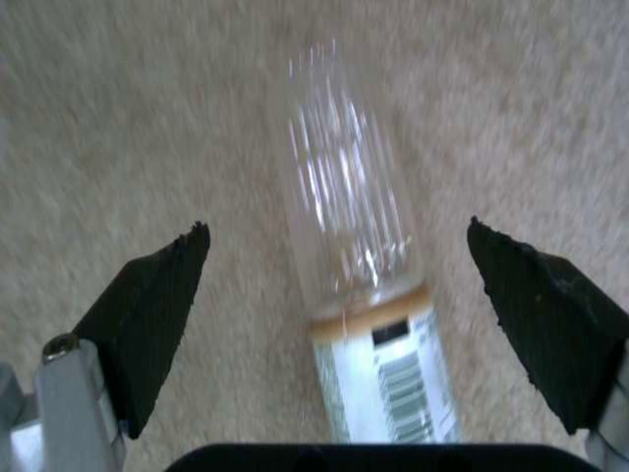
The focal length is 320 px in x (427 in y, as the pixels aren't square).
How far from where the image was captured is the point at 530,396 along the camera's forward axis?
189 mm

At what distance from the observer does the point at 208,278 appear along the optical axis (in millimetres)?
178

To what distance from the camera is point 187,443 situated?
170 millimetres

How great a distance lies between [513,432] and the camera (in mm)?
187
